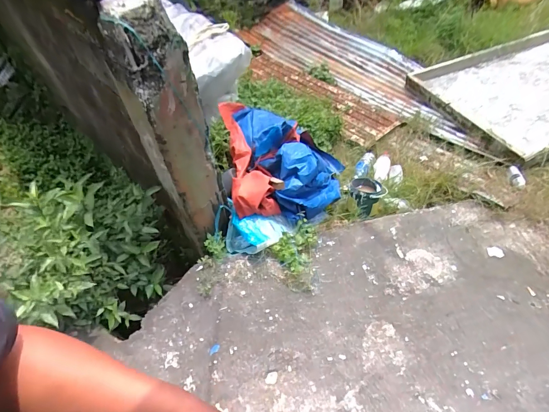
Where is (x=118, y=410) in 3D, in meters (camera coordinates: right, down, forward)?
(-0.163, 0.214, 0.346)

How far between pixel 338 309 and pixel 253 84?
6.629ft

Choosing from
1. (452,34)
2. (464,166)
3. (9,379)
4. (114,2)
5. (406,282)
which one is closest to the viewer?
(9,379)

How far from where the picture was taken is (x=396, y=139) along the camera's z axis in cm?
213.1

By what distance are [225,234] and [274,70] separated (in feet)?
5.230

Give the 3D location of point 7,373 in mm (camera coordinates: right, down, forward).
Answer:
(-274, 172, 339)

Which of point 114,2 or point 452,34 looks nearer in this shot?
point 114,2

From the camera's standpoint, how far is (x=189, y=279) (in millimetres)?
1519

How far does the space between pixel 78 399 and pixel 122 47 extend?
2.982 feet

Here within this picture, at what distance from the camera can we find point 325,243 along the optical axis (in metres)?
1.605

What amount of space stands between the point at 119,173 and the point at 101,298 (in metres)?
1.371

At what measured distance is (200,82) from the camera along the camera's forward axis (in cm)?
212.0

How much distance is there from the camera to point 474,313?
136.2 centimetres

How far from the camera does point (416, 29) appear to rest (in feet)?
8.015

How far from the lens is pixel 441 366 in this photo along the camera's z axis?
125.1cm

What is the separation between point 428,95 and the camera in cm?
229.6

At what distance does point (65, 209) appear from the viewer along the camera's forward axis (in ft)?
5.234

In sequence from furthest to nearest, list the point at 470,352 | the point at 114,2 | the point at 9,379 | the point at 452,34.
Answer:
the point at 452,34 → the point at 470,352 → the point at 114,2 → the point at 9,379

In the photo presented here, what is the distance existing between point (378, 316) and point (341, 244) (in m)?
0.375

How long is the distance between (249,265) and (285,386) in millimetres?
525

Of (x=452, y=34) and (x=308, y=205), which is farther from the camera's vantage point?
(x=452, y=34)

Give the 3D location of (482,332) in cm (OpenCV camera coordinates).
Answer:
(82.9, 50.5, 131.6)

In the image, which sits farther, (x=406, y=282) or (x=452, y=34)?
(x=452, y=34)
